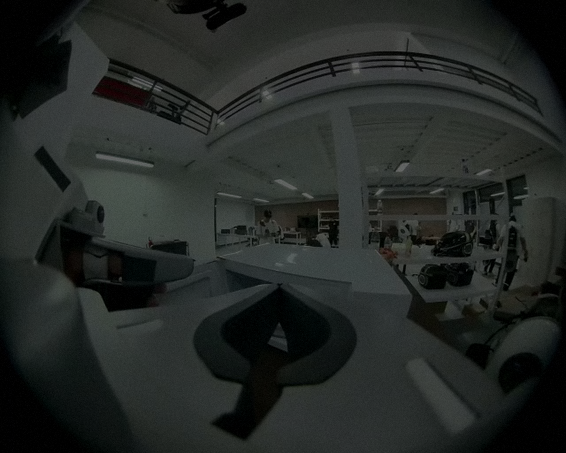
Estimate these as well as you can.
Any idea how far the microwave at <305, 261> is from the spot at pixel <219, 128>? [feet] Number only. 8.4
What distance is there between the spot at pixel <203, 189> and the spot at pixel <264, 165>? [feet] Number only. 6.0
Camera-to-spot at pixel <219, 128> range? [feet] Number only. 6.1
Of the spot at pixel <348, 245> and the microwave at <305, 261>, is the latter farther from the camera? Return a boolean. False
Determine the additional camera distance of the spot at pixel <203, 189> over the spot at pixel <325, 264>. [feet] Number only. 10.1
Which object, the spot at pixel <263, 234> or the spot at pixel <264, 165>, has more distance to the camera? spot at pixel <264, 165>
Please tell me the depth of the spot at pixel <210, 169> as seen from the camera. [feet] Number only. 10.6
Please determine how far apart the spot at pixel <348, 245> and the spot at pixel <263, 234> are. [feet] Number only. 6.0
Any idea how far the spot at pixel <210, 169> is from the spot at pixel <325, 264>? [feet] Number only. 12.8
